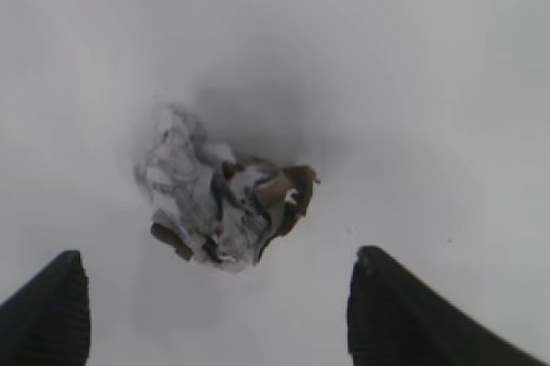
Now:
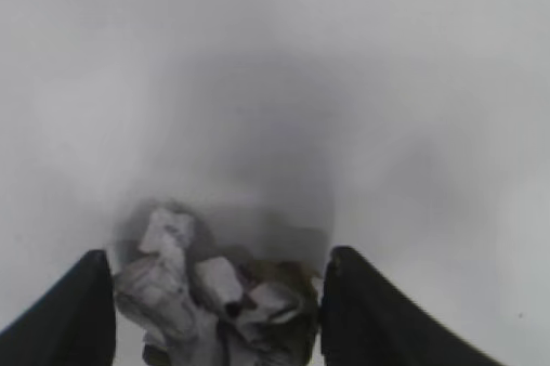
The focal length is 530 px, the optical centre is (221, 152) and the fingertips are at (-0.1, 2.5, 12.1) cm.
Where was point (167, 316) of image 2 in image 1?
[175, 166]
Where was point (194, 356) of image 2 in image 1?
[195, 194]
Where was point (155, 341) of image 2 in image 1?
[163, 216]
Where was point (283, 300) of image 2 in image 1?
[268, 174]
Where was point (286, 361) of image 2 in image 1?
[266, 226]
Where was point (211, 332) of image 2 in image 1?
[209, 181]
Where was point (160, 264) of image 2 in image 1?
[171, 131]
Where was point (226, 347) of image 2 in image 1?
[220, 205]
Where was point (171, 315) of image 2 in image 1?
[178, 164]
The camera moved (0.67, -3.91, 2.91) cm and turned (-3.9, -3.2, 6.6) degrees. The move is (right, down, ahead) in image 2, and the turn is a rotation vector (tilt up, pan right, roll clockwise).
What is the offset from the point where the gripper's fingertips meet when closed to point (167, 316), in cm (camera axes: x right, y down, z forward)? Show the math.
Match in image 1: (175, 166)
Lens distortion: small
Without the rotation = (175, 166) rotated by (3.9, 3.2, -6.6) degrees = (204, 133)
Parallax in y = 133 − 316 = -183 px
Pixels from centre = 133 − 152 = -19 px
Depth = (focal length × move down − pixels from centre × move ahead) / parallax = (530 × (-3.91) − (-19) × 2.91) / (-183) = (-2072.3 − (-55.29)) / (-183) = -2017.01 / (-183) = 11.0 cm
Right of the camera = (x − centre x) × depth / focal length = (167 − 221) × 11.0 / 530 = -1.1 cm
Down from the camera = (y − centre y) × depth / focal length = (316 − 152) × 11.0 / 530 = 3.4 cm
Offset = (right, down, depth) − fingertips = (-1.1, 3.4, 11.0) − (-0.1, 2.5, 12.1) = (-1.0, 0.9, -1.1) cm
Between the fingers? yes
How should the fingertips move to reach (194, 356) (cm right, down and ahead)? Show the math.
Match in image 1: (195, 194)
Lens distortion: small
Without the rotation = (195, 194) rotated by (3.9, 3.2, -6.6) degrees = (228, 159)
Parallax in y = 159 − 356 = -197 px
Pixels from centre = 159 − 152 = 7 px
Depth = (focal length × move down − pixels from centre × move ahead) / parallax = (530 × (-3.91) − 7 × 2.91) / (-197) = (-2072.3 − 20.37) / (-197) = -2092.67 / (-197) = 10.6 cm
Right of the camera = (x − centre x) × depth / focal length = (194 − 221) × 10.6 / 530 = -0.5 cm
Down from the camera = (y − centre y) × depth / focal length = (356 − 152) × 10.6 / 530 = 4.1 cm
Offset = (right, down, depth) − fingertips = (-0.5, 4.1, 10.6) − (-0.1, 2.5, 12.1) = (-0.4, 1.6, -1.5) cm
Between the fingers? yes
